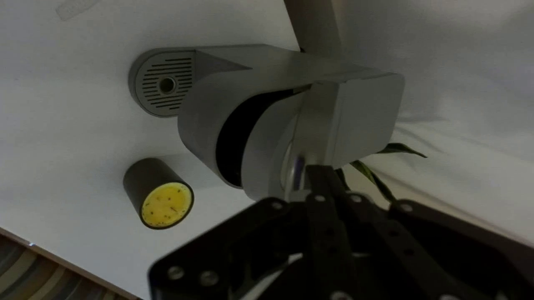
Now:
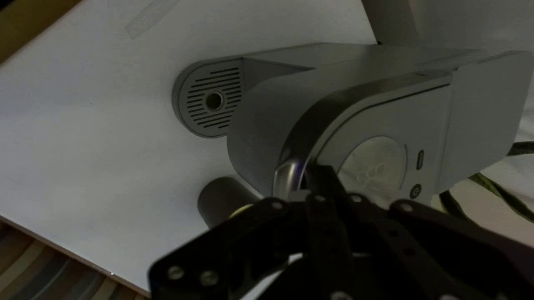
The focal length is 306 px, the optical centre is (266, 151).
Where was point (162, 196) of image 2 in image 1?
[88, 172]
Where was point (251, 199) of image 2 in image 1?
[173, 179]
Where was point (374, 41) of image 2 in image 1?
[297, 49]
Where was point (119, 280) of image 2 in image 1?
[39, 251]
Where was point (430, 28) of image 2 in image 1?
[351, 40]
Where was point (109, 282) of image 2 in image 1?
[28, 254]
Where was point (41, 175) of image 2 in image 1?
out of view
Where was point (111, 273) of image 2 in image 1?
[30, 244]
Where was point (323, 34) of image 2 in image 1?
[253, 36]
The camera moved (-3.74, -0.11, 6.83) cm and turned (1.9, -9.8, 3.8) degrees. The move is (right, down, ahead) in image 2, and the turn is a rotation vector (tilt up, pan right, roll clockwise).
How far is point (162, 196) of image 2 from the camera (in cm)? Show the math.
Match in image 1: (88, 172)
Lens distortion: small
With the camera's turn undone = (88, 172) rotated by (-1.9, 9.8, -3.8) degrees = (154, 189)
Shift in x = 154 - 162 = -8 px, too small to triangulate
Estimated depth ≈ 47.5 cm
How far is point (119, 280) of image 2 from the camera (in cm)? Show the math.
Match in image 1: (39, 251)
Lens distortion: small
With the camera's turn undone = (39, 251) rotated by (-1.9, 9.8, -3.8) degrees = (116, 264)
Shift in y = 264 - 280 = -16 px
Pixels from centre = 264 - 151 = 113 px
Depth = (focal length * move down - pixels from centre * move ahead) / shift = (306 * (-0.11) - 113 * 6.83) / (-16) = (-33.66 - 771.79) / (-16) = -805.45 / (-16) = 50.3 cm
